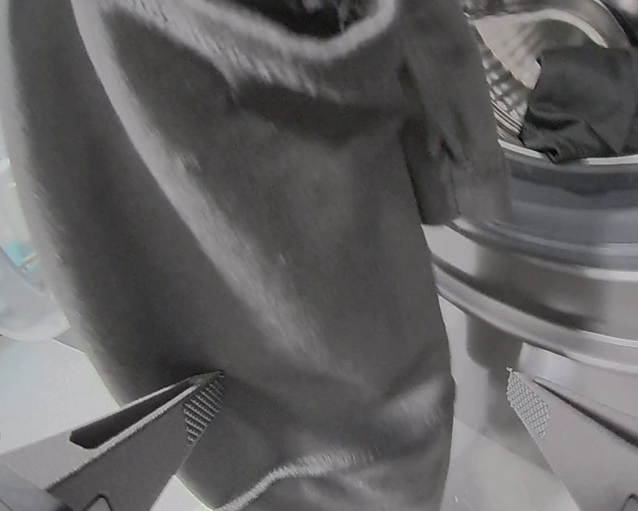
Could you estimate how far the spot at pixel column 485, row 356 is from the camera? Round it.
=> About 22 cm from the camera.
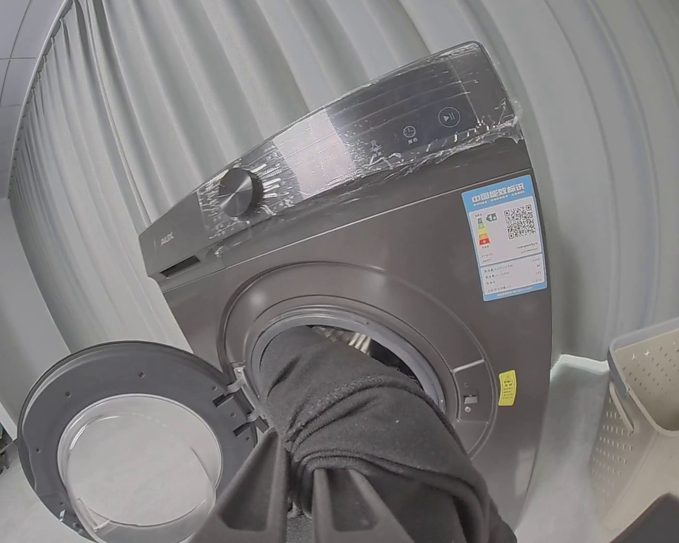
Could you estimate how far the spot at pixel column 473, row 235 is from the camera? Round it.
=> About 25 cm from the camera.
